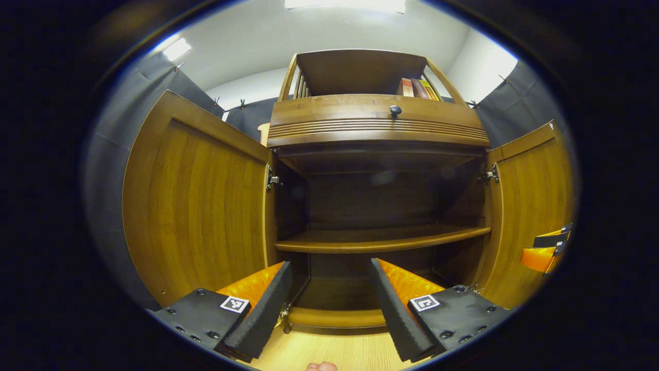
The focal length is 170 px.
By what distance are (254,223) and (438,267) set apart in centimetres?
73.0

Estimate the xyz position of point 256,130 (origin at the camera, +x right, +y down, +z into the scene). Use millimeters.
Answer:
(-479, -426, 953)

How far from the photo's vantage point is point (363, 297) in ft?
1.55

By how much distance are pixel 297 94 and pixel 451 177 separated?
70.9 cm

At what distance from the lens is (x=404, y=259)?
2.018 ft

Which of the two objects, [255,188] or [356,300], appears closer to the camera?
[255,188]

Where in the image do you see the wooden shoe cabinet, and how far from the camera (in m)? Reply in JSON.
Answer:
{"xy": [379, 125], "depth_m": 0.310}

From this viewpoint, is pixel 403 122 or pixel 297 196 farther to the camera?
pixel 297 196

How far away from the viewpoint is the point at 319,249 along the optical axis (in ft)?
0.97

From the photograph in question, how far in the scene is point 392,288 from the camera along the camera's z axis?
0.288 feet

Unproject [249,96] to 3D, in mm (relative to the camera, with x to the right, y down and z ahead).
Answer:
(-704, -916, 1129)

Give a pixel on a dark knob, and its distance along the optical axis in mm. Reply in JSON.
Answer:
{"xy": [395, 109], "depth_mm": 293}

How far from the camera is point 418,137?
0.967ft

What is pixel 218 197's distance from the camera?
0.20 m

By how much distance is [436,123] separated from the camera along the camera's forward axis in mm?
295

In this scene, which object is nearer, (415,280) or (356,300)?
(415,280)

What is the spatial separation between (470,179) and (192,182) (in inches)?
24.98

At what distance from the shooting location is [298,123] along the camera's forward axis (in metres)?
0.33

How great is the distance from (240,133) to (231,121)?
42.17 inches
